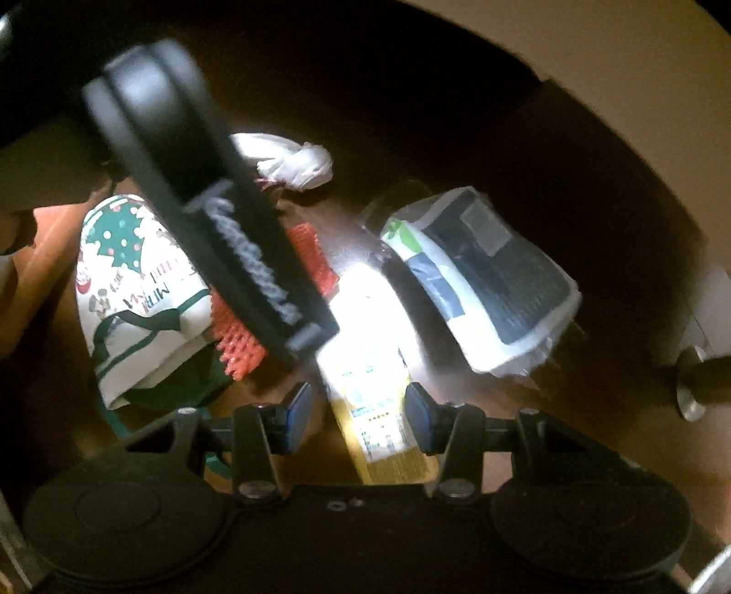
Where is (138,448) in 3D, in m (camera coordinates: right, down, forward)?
(-0.055, 0.034, 0.066)

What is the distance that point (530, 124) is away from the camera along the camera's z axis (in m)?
0.286

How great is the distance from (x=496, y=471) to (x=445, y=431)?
6.97 inches

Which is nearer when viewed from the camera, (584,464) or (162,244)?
(584,464)

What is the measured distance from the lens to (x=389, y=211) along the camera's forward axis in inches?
10.57

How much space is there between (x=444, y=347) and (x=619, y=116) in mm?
196

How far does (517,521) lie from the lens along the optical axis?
45mm

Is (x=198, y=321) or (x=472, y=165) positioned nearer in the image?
(x=198, y=321)

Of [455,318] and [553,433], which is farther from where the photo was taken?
[455,318]

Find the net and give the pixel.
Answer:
(238, 352)

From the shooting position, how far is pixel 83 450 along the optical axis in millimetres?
230

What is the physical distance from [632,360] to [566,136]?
243 mm

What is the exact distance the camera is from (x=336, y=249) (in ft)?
0.863

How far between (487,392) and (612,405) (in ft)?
0.438

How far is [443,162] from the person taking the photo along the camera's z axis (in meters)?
0.278

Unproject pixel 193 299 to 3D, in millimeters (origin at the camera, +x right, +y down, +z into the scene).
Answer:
(-119, -9, 225)

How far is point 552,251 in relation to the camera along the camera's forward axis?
0.858 feet

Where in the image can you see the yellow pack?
(375, 379)

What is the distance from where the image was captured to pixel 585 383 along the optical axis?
0.240 metres
